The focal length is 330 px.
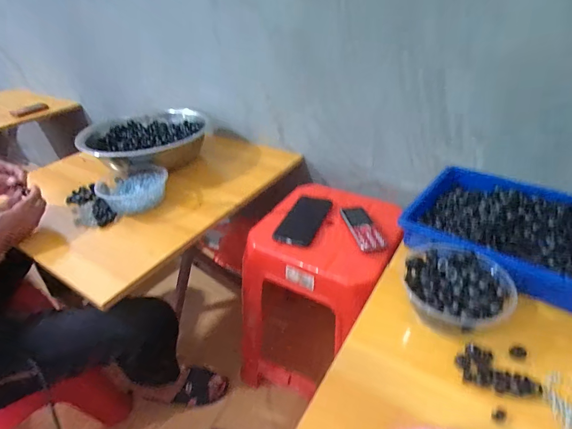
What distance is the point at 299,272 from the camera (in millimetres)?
628

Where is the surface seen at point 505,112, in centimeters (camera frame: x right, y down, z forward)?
(40.4, -18.8, 61.6)

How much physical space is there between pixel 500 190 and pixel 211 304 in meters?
0.96

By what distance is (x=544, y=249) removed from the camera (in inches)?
20.30

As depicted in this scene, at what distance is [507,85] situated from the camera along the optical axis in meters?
0.59

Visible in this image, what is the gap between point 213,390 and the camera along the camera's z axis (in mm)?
891

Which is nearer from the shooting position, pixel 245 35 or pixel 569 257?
pixel 569 257

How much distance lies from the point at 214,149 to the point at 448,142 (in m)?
0.59

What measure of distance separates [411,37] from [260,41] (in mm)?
376

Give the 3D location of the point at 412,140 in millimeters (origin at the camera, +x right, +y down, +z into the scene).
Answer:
(276, -162, 730)

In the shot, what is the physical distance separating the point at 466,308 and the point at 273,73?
708mm

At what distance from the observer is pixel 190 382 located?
890 mm

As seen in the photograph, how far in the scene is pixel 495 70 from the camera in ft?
1.94

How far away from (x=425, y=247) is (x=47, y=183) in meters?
0.81

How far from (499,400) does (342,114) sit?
631 millimetres

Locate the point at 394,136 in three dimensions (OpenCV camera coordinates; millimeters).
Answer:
(244, -174, 750)

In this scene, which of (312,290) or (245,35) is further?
(245,35)

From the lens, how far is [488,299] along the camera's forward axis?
40.6 cm

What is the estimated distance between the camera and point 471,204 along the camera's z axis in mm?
590

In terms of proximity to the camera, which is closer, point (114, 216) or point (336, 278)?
point (336, 278)

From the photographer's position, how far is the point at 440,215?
581 mm

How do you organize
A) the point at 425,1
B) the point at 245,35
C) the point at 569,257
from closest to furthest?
1. the point at 569,257
2. the point at 425,1
3. the point at 245,35

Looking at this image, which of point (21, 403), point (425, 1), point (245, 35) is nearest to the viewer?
point (425, 1)
